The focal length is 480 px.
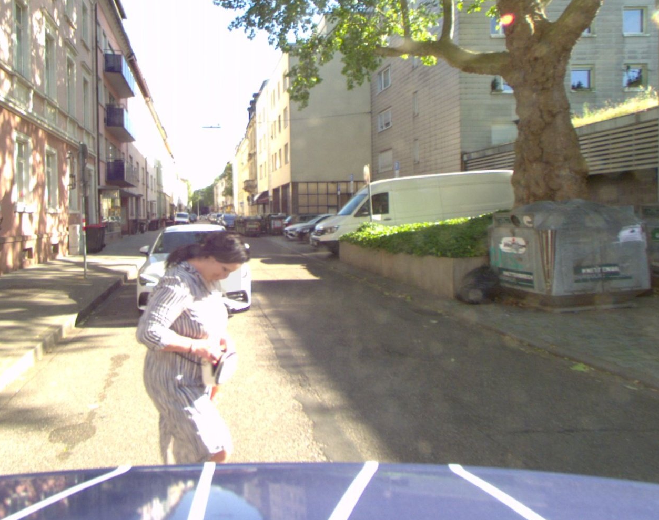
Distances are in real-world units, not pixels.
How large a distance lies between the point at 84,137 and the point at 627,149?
766 inches

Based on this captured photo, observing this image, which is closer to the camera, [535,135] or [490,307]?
[490,307]

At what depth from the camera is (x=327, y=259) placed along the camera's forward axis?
17295 mm

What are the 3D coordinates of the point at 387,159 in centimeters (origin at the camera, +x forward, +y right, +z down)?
(3420, 351, -691)

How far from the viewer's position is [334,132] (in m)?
35.6

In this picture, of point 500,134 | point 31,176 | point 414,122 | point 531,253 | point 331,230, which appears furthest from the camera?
point 414,122

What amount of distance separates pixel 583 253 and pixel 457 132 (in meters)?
18.8

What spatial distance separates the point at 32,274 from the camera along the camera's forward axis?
10935mm

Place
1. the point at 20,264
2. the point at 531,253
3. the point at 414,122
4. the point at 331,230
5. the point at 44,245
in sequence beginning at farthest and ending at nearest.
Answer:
the point at 414,122, the point at 331,230, the point at 44,245, the point at 20,264, the point at 531,253

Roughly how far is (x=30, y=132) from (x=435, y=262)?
1091cm

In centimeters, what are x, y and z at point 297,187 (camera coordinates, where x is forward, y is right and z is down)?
(3529, -267, -535)

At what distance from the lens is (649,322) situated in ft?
26.8

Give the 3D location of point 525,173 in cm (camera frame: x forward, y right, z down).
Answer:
(1323, 454, -220)

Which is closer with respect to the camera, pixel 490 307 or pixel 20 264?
pixel 490 307

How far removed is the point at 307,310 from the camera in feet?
28.7

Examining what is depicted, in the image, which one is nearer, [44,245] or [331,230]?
[44,245]

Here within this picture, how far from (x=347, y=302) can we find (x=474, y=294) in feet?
7.17

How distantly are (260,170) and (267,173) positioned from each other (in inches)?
249

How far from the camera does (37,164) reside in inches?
478

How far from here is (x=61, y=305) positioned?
7.71 metres

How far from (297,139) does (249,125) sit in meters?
26.7

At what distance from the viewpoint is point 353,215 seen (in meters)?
16.3

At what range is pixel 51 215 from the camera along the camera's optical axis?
13288 mm
